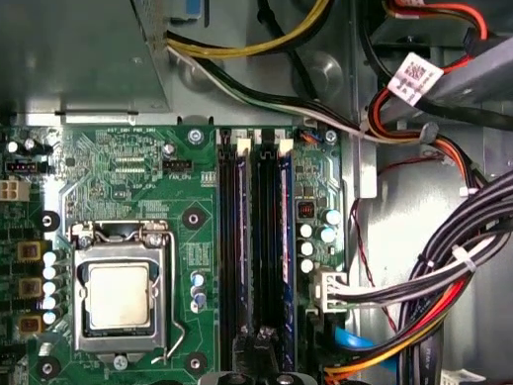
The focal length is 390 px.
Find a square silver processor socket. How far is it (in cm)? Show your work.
Pixel: (117, 294)
Edges: (117, 263), (119, 328)
Size in pixels = sqrt((119 - 117)^2 + (328 - 263)^2) = 65 px
Physical size: about 3.2 cm
Depth = focal length * physical size / size in pixels = 390 * 3.2 / 65 = 19.2 cm
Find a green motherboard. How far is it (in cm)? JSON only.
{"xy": [201, 174], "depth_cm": 20.7}
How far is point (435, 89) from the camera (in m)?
0.14
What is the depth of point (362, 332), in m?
0.22
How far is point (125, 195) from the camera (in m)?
0.20
